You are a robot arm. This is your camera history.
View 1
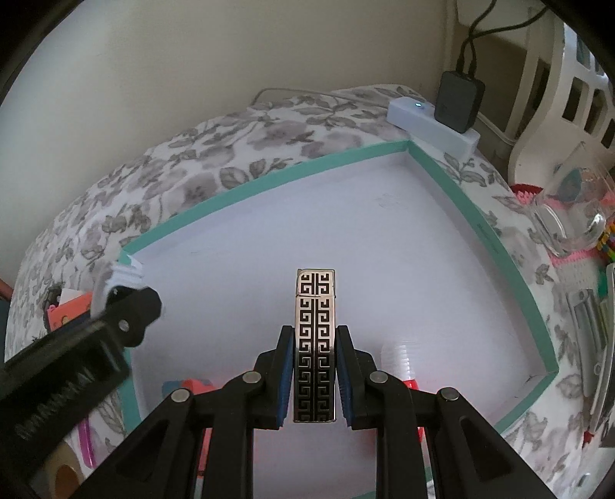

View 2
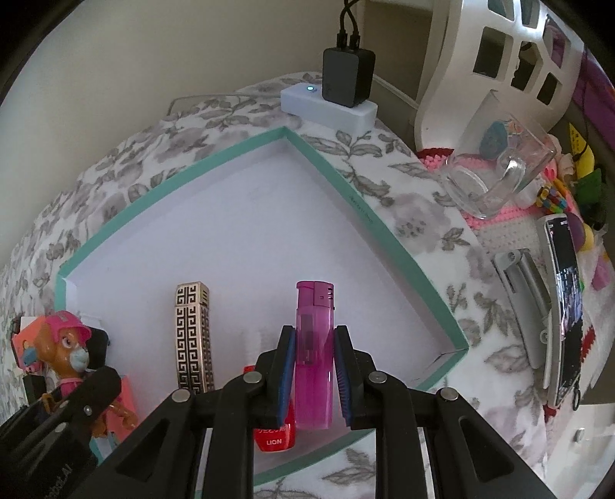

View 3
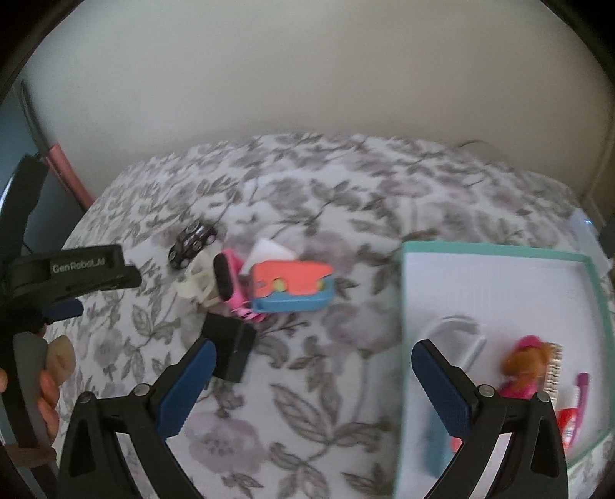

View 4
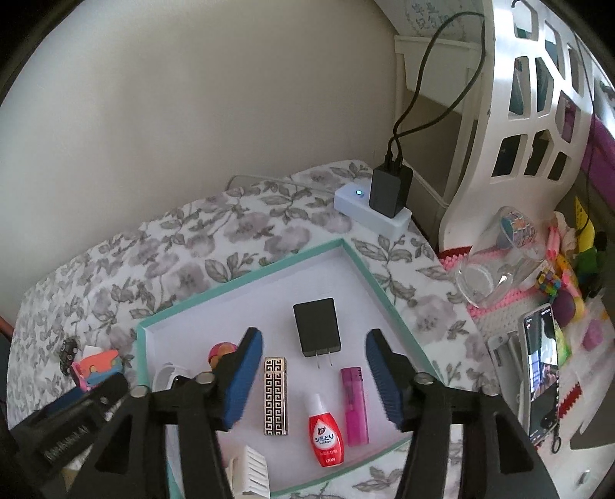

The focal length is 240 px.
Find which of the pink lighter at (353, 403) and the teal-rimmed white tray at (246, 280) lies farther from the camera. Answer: the teal-rimmed white tray
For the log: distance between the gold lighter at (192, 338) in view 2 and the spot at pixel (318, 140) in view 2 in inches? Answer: about 8.7 in
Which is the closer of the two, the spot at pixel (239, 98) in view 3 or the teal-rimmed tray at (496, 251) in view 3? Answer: the teal-rimmed tray at (496, 251) in view 3
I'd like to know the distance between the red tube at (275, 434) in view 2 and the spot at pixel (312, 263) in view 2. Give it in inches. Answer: about 4.4 in
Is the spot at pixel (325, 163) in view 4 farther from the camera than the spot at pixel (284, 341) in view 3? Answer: yes
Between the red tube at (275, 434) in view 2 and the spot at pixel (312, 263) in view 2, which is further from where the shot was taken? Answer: the spot at pixel (312, 263) in view 2
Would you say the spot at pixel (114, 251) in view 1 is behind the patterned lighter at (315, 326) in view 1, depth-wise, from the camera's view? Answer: yes
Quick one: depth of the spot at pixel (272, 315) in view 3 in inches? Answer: about 8.3 in
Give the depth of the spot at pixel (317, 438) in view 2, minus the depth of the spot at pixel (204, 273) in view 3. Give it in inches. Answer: -3.8 in
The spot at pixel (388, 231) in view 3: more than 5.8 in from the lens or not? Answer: yes
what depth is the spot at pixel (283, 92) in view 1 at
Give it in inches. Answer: about 12.6 in
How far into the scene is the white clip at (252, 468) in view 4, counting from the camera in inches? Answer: about 5.6 in
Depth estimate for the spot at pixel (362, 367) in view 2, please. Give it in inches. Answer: about 3.4 in
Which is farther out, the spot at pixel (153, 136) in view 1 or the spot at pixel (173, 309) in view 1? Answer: the spot at pixel (153, 136) in view 1
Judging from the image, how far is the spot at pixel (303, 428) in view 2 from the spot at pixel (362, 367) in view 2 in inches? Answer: about 2.1 in
